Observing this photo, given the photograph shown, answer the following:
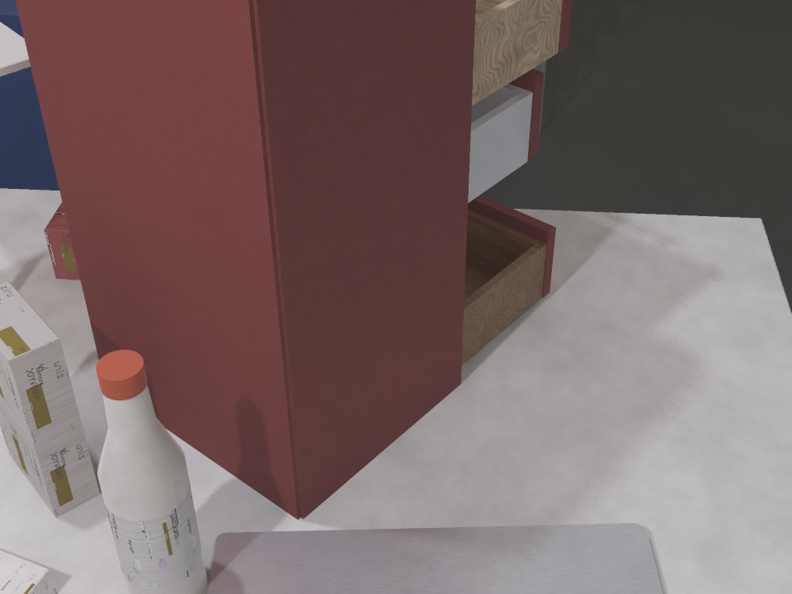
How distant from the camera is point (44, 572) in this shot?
2.695 ft

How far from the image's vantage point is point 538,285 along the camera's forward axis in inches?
43.24

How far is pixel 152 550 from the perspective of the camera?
77.0 centimetres

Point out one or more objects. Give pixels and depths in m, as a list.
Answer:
- box (41, 407): 0.836 m

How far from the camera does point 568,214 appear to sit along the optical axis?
1.249 metres

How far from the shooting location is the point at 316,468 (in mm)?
882

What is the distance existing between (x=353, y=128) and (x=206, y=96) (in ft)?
0.339

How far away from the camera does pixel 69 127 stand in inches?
32.71

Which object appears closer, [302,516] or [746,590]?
[746,590]

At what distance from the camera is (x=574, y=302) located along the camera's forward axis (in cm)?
112.1

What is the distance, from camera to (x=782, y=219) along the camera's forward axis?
7.708 ft

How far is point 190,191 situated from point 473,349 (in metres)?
0.374

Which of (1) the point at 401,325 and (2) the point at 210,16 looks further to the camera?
(1) the point at 401,325

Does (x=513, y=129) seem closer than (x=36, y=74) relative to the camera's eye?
No

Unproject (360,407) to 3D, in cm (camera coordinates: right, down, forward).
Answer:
(-2.9, 9.0, 89.7)

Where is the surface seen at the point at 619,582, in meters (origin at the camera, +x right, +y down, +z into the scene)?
(0.169, 0.217, 0.832)

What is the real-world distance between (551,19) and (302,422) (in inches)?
15.35

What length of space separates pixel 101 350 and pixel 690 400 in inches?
21.19
